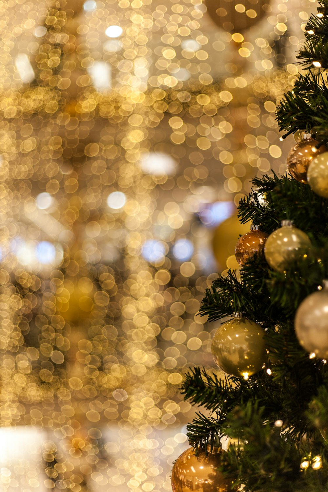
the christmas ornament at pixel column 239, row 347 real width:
7.5 cm
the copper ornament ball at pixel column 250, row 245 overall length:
5.8 cm
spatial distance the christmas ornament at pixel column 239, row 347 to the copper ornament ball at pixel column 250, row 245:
14.9 cm
